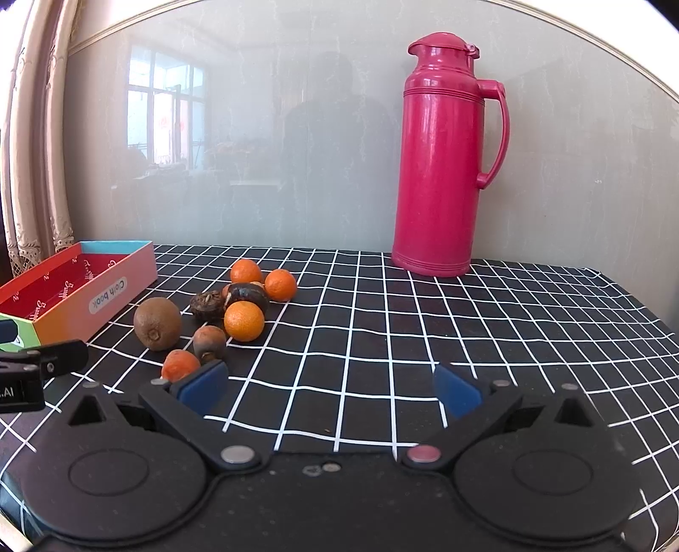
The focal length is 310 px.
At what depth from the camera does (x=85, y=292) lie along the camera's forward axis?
263mm

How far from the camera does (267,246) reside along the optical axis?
0.563 meters

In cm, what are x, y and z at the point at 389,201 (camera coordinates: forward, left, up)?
(55.1, -10.4, 15.8)

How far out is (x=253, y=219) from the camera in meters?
0.588

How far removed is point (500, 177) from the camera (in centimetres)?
50.8

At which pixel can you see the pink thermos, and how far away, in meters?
(441, 157), 0.407 meters

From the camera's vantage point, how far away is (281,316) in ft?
1.138

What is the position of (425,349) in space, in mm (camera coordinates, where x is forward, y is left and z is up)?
(298, -91, -59)

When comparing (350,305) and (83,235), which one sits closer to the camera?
(350,305)

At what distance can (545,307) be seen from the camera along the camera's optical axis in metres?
0.377

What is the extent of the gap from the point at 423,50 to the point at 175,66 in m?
0.479

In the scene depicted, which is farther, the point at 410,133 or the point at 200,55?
the point at 200,55

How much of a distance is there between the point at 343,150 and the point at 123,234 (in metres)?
0.538

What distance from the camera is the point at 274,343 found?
0.299 m

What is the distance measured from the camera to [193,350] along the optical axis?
0.280 m

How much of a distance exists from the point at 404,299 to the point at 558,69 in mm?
583

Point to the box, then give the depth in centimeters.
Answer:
(85, 289), 26.2 centimeters

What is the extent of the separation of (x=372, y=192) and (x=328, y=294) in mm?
247

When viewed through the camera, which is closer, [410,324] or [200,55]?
[410,324]
